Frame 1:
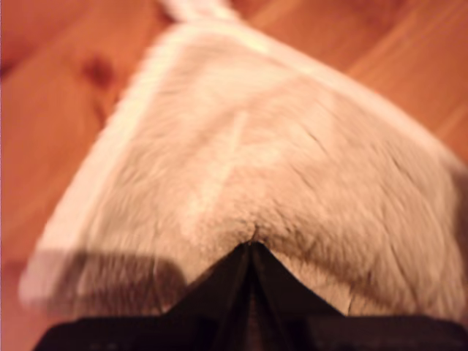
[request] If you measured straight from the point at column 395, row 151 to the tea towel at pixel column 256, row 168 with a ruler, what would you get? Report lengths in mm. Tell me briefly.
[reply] About 61 millimeters, straight-line.
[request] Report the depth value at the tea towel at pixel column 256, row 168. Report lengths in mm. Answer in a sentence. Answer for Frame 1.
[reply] I'd estimate 138 millimeters.
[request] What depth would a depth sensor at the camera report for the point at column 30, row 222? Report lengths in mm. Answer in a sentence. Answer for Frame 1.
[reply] I'd estimate 131 millimeters.
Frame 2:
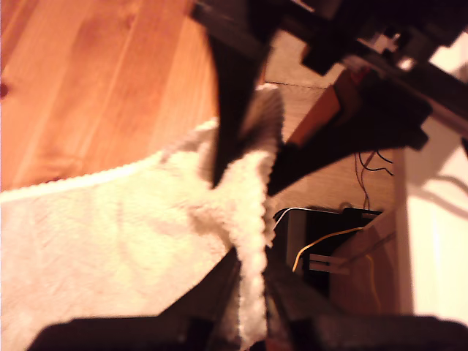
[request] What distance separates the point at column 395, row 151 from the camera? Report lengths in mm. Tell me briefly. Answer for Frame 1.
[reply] Depth: 143 millimeters.
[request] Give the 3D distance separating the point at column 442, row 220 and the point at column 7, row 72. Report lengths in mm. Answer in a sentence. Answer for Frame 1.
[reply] It's about 193 millimeters.
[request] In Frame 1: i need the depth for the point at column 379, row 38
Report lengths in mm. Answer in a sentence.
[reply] The depth is 152 millimeters.
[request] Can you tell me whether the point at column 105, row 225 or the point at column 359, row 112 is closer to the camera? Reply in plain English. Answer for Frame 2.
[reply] The point at column 359, row 112, by the look of it.
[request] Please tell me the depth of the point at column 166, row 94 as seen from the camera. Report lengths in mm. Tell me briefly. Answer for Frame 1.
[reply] Depth: 140 millimeters.
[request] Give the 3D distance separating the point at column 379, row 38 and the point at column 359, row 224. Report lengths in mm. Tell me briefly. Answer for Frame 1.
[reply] Roughly 86 millimeters in a straight line.
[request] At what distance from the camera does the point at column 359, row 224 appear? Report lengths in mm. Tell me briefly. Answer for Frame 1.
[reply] Around 137 millimeters.
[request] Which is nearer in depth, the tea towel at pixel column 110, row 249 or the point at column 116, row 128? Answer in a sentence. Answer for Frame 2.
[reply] The nearer one is the tea towel at pixel column 110, row 249.
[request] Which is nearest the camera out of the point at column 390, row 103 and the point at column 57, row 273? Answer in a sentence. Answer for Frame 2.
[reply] I'd say the point at column 390, row 103.
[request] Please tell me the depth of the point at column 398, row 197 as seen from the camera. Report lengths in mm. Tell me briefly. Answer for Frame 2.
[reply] Looks like 265 millimeters.
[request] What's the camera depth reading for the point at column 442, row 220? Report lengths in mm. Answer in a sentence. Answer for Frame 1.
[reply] I'd estimate 140 millimeters.
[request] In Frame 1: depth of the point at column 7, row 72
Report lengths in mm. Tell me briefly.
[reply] 138 millimeters from the camera.
